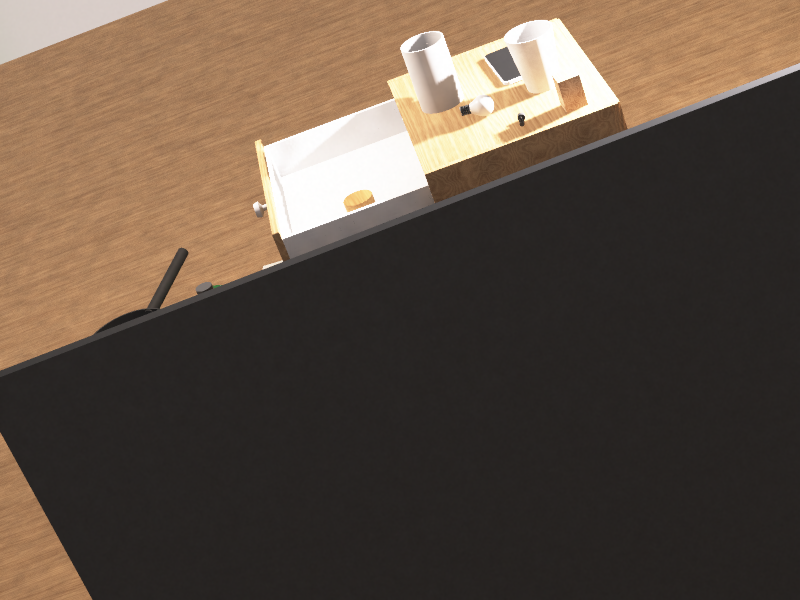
Prompt: what depth is the mug near (432, 72) at
Reply in plain English.
Response: That's 2.76 m.

Prompt: Could you estimate how far pixel (408, 150) is from the camera? Reply in plain English.
Response: Roughly 2.93 m.

Prompt: Based on this photo, what's the distance between pixel (375, 476) and the cup near (534, 54)? Reply in plain English.
Response: About 0.72 m.

Prompt: How far apart are pixel (408, 150) and the mug near (432, 72) in real space, point to point? Reply in plain English.
Response: It comes to 0.21 m.

Prompt: The block near (570, 89) is how far from the bulb near (478, 106)? Reply in plain English.
Response: approx 0.16 m

Prompt: Please tell me the depth of pixel (166, 250) as seen from the camera. Reply in plain English.
Response: 5.22 m, roughly.

Prompt: Tell me how far into the scene the cup near (534, 54) sits, measured from the camera. Reply in plain English.
Response: 2.69 m or so.

Prompt: How far off is the block near (570, 89) from whoever took this picture? Reply in plain English.
Response: Depth: 2.62 m.

